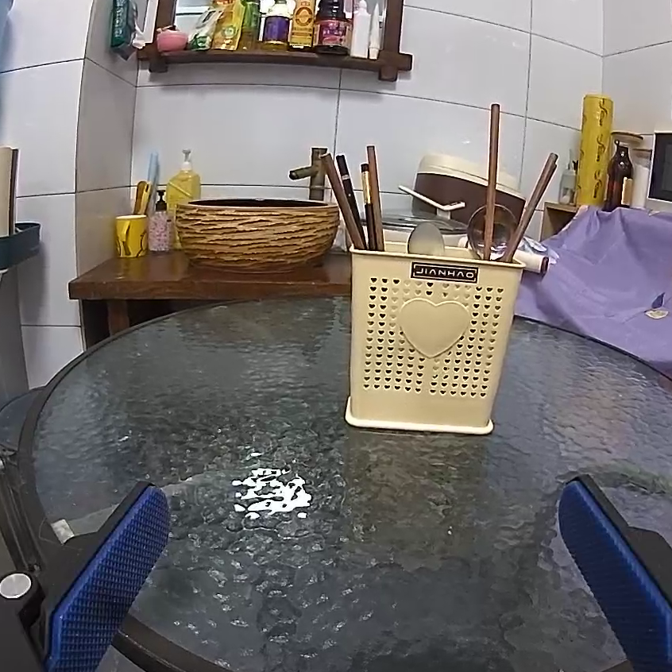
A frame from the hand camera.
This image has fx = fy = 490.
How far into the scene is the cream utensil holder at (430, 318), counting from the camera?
39.5 centimetres
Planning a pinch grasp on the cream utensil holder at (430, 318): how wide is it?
13.1 centimetres
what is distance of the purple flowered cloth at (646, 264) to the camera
99.6 centimetres
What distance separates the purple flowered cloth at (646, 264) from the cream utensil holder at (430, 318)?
86.7 centimetres
